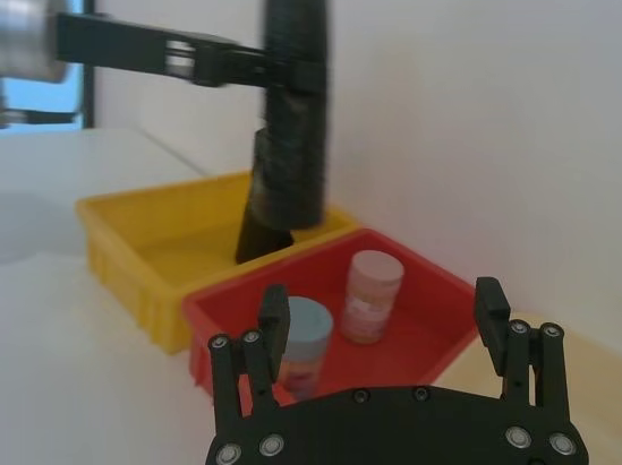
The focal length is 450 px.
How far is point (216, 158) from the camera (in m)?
0.689
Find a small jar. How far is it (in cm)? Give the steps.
Position in the image: (376, 272)
Endpoints: (358, 342), (381, 252)
Size in pixels = √((381 - 358)² + (342 - 252)²) = 93 px
Real size ≈ 9.0 cm
Distance from the camera = focal length · real size / size in pixels = 450 · 9.0 / 93 = 43.5 cm
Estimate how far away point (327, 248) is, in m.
0.458
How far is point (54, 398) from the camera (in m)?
0.318
